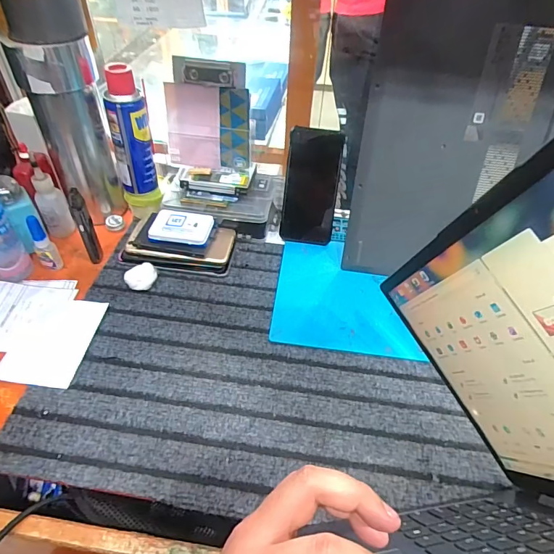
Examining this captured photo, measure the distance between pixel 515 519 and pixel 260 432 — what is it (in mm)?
225

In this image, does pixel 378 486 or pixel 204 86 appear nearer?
pixel 378 486

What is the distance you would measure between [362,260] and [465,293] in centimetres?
25.5

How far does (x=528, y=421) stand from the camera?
0.316 meters

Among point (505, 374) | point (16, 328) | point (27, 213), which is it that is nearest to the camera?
point (505, 374)

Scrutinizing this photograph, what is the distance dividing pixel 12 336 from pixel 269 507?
1.327 feet

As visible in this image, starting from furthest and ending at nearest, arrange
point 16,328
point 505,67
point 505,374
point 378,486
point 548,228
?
point 16,328 → point 505,67 → point 378,486 → point 505,374 → point 548,228

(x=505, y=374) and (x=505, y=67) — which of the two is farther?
(x=505, y=67)

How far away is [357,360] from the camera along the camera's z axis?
1.563ft

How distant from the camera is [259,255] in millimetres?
595

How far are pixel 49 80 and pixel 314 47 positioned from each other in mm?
329

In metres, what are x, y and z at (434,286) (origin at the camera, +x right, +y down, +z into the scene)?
(0.133, 0.008, 0.340)

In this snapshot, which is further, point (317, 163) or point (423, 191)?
point (317, 163)

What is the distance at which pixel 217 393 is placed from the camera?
0.440 metres

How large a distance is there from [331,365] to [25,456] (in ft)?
1.056

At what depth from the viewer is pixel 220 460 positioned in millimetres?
391

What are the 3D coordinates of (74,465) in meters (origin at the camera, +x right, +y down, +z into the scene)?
(-0.191, 0.178, 0.382)

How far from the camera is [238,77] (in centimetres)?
52.7

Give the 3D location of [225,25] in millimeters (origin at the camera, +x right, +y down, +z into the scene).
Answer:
(-154, -756, 1216)

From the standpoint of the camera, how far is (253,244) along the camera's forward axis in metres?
0.611

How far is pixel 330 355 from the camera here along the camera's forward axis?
1.572 feet

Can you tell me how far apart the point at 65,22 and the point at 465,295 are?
20.47 inches

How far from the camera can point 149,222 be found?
0.570 m
